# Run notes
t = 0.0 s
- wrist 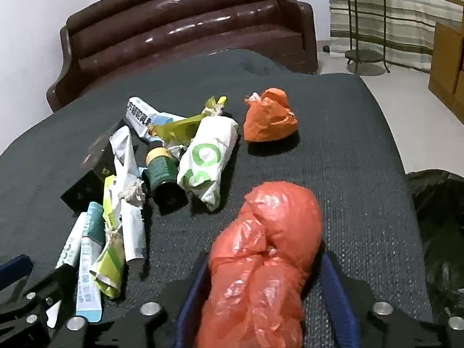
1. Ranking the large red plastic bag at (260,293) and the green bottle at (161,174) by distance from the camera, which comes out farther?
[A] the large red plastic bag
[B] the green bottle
[B] the green bottle
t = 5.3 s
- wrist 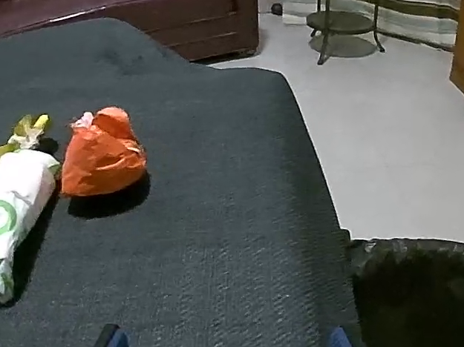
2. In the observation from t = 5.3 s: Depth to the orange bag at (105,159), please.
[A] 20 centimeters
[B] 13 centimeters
[A] 20 centimeters
